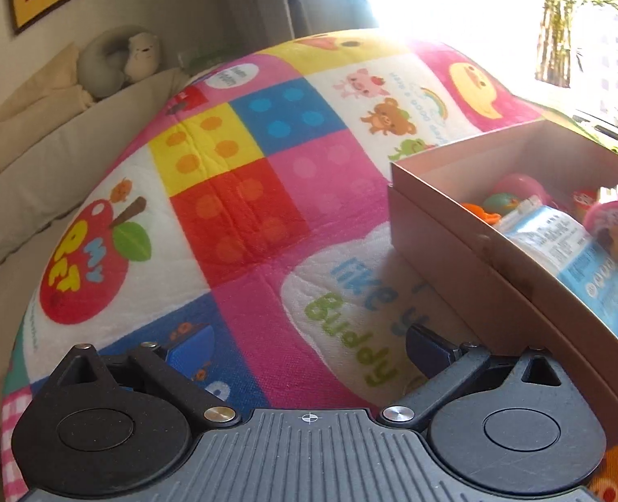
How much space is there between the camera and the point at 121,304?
0.668 ft

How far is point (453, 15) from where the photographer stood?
5.243ft

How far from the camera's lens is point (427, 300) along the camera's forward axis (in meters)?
0.174

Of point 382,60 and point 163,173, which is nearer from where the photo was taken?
point 163,173

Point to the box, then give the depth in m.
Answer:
[470, 268], 0.134 m

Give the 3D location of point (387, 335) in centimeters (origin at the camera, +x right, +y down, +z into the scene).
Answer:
(4.4, 4.8, 16.4)

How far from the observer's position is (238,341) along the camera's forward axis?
182mm

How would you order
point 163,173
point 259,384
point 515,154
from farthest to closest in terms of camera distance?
point 163,173 > point 515,154 > point 259,384

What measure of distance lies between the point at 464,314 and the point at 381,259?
0.249 ft

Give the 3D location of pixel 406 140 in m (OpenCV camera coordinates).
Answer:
(0.111, -0.126, 0.318)

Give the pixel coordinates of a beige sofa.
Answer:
[44,155]

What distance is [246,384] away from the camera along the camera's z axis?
0.158 meters

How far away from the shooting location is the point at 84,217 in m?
0.241

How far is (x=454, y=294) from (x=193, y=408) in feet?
0.475

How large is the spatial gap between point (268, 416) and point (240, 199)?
216 mm

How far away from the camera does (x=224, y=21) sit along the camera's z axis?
81.5cm

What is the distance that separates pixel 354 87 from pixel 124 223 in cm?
29.7

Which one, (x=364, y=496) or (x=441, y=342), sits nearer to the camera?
(x=364, y=496)

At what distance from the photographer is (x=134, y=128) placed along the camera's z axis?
758 millimetres

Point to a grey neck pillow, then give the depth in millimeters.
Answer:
(117, 57), 711 millimeters
